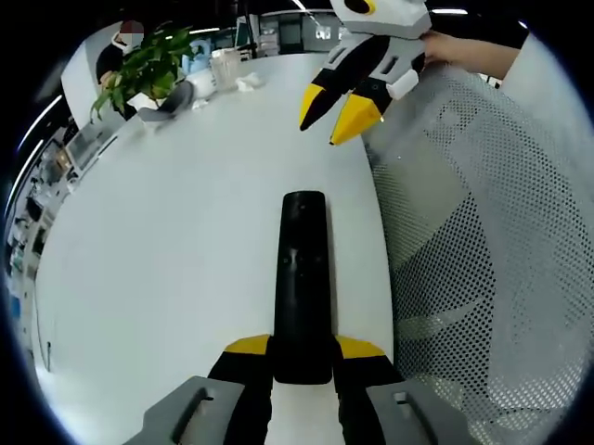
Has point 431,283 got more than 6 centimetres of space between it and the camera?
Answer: yes
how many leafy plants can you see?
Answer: there's one leafy plant.
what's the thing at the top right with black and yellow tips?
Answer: another gripper
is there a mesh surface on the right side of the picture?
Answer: yes, there's a grey mesh surface full of little holes on the right.
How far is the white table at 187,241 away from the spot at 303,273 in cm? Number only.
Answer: 12.7
